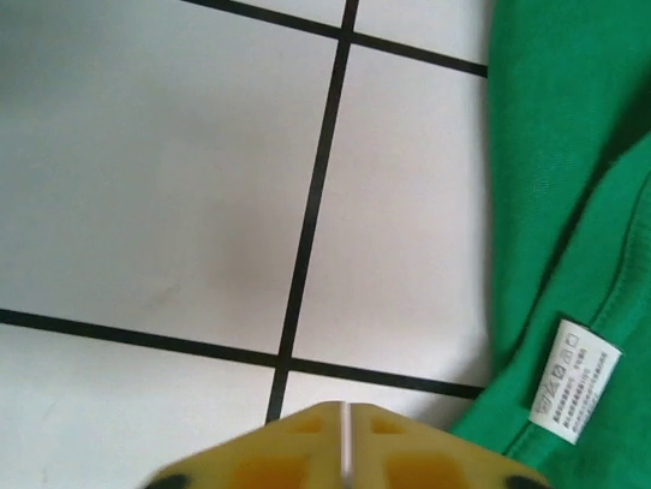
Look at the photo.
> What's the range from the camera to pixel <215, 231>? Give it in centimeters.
13.7 centimeters
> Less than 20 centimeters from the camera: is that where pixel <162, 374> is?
yep
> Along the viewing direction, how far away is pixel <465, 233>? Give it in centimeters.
14.5 centimeters
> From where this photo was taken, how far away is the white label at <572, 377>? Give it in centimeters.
13.7 centimeters
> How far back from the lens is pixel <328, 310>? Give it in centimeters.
13.9 centimeters
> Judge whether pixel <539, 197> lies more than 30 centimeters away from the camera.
nope
